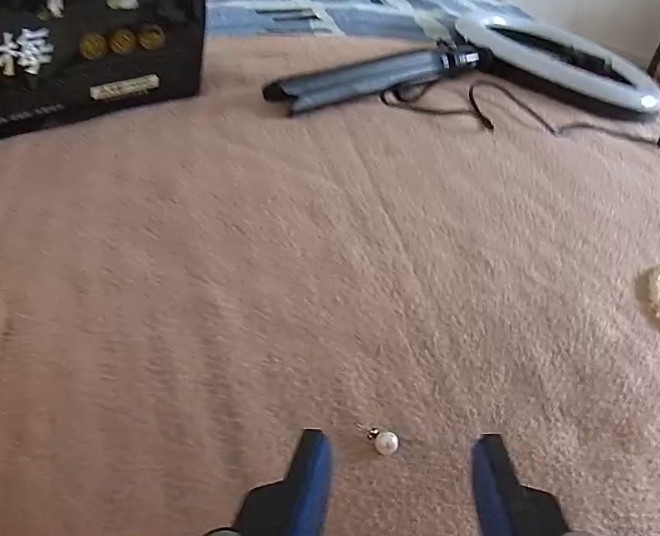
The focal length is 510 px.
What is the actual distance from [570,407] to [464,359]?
51mm

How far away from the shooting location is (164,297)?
0.703ft

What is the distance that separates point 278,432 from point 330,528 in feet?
0.130

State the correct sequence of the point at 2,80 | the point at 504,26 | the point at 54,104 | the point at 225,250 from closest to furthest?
the point at 225,250 → the point at 2,80 → the point at 54,104 → the point at 504,26

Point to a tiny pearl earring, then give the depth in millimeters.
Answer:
(385, 443), 173 millimeters

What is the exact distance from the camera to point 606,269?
0.264 meters

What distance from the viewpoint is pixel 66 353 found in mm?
188

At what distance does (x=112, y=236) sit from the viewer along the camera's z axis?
23.8 centimetres

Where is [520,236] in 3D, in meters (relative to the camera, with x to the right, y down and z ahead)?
(0.107, -0.019, 0.275)

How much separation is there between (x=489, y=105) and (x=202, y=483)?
1.181 feet

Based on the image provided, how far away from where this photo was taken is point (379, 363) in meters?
0.202

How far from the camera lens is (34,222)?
240 mm

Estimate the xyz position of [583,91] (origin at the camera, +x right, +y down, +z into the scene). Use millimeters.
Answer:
(228, -170, 415)

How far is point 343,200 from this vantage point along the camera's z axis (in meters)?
0.276

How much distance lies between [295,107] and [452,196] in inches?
4.84

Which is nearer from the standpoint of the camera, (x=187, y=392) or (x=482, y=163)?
(x=187, y=392)

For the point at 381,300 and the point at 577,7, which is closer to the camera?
the point at 381,300

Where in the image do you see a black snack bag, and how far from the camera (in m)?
[47, 18], 0.267 m

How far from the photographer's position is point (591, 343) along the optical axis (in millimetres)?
221

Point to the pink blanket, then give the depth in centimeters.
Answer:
(230, 259), 23.5 centimeters
